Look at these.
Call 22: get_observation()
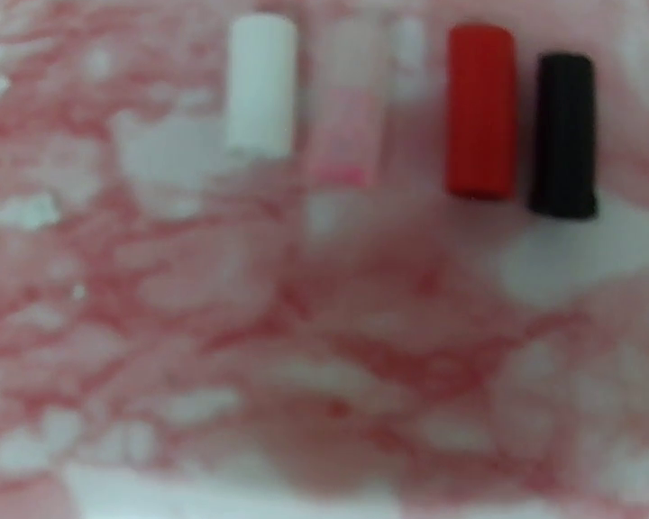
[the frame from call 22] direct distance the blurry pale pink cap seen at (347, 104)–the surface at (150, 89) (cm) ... 4.7
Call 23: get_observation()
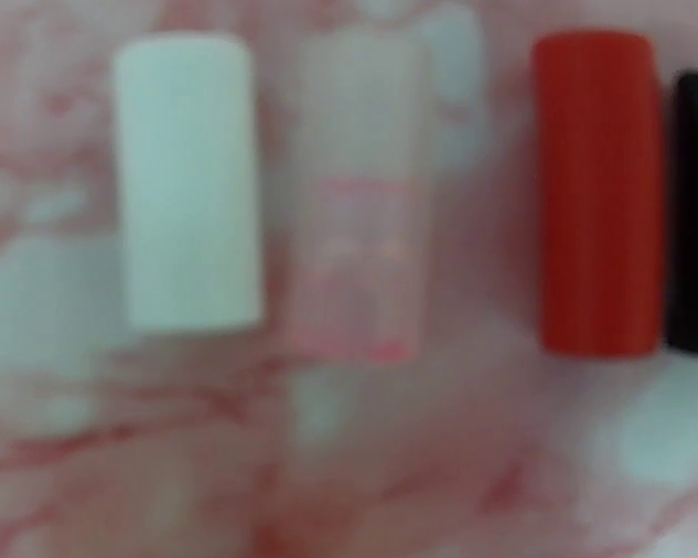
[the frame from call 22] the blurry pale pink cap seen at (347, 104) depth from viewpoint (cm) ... 13.2
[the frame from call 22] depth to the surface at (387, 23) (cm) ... 13.7
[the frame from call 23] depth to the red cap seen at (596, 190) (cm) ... 8.1
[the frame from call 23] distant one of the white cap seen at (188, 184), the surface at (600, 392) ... surface at (600, 392)
